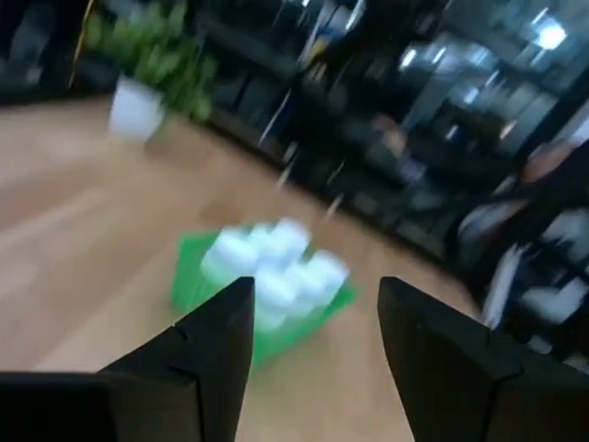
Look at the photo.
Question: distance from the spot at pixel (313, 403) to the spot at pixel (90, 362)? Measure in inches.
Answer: 6.8 in

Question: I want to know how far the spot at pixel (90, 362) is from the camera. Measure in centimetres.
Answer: 24.1 cm

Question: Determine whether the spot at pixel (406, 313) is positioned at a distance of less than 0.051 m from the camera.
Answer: No

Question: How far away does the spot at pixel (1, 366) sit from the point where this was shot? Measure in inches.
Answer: 8.3 in

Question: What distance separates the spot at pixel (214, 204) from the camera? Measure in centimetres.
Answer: 51.8 cm

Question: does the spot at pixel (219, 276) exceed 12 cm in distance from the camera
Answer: Yes

